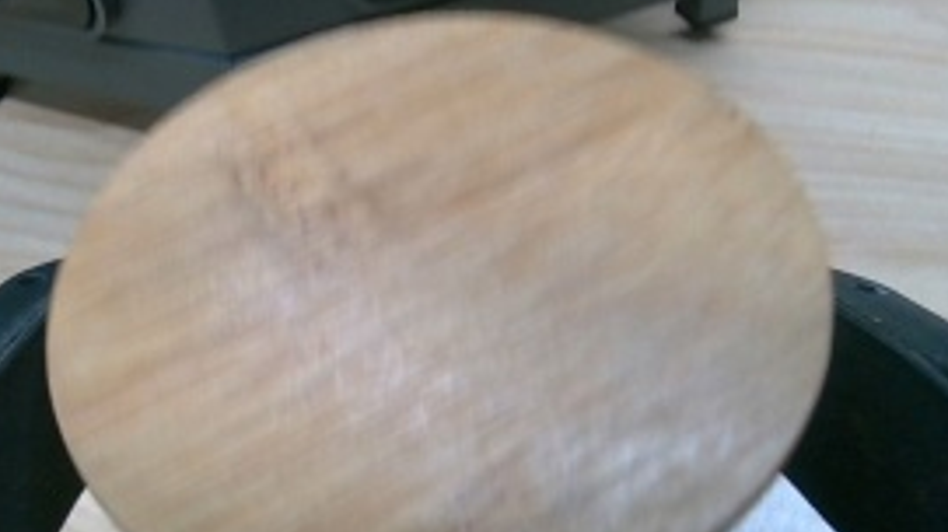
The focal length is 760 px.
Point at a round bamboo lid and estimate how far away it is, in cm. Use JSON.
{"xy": [442, 327], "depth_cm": 6.2}
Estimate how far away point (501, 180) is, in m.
0.071
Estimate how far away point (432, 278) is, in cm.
6.6
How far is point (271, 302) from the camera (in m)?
0.062
